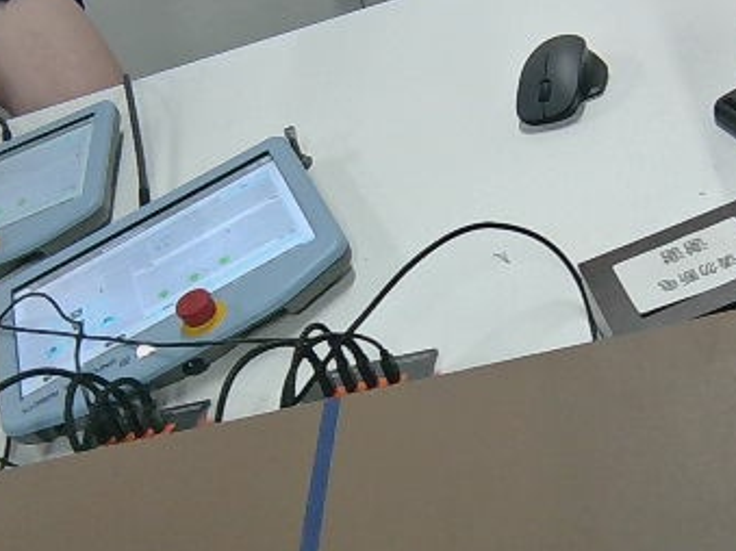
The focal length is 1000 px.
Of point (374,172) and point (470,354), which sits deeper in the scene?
Point (374,172)

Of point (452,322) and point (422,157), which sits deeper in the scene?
Point (422,157)

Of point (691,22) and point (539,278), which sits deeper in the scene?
Point (691,22)

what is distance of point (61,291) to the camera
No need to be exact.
~89 cm

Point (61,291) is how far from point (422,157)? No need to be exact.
~33 cm

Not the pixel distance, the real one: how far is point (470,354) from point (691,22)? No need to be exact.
~40 cm

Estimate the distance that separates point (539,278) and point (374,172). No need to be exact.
~23 cm

